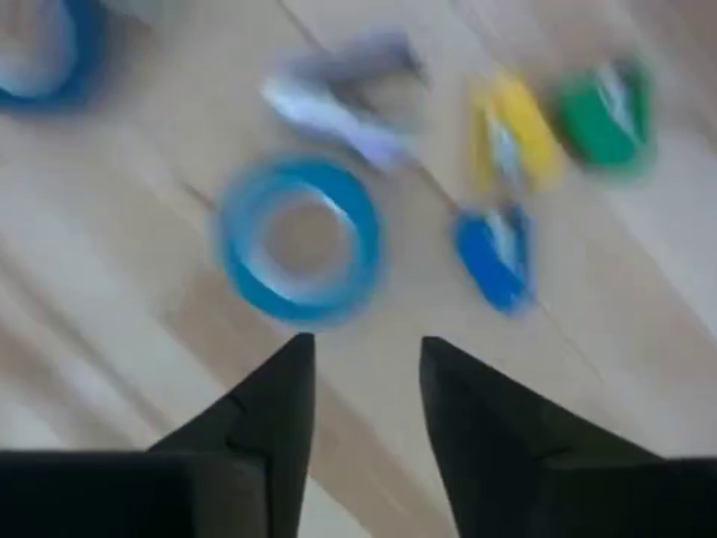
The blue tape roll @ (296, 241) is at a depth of 20 centimeters.
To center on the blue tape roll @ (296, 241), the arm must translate left.
